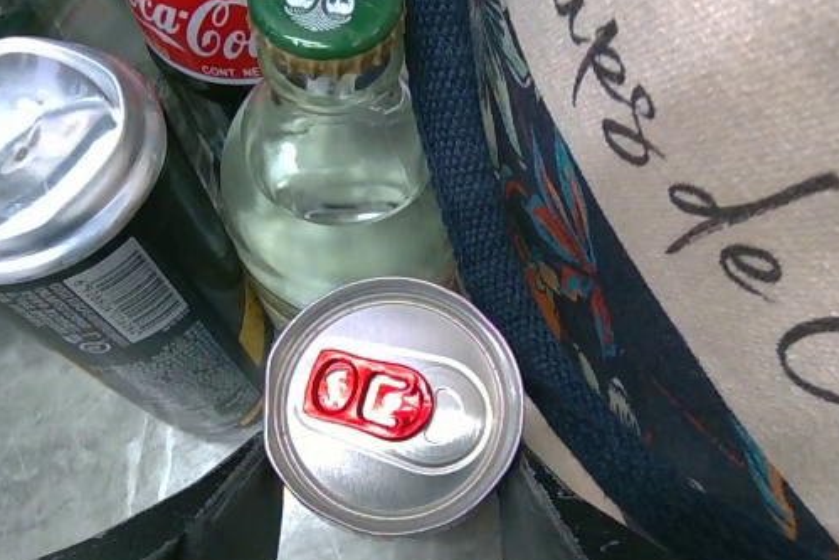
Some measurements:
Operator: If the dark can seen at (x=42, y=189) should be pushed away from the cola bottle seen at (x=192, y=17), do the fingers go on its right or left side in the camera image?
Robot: right
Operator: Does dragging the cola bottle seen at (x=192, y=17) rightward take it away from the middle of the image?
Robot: no
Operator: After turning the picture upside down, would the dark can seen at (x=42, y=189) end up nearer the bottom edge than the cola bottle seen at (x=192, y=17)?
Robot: no
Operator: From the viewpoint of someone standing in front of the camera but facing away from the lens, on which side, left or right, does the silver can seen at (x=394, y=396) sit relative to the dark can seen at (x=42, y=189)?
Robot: right
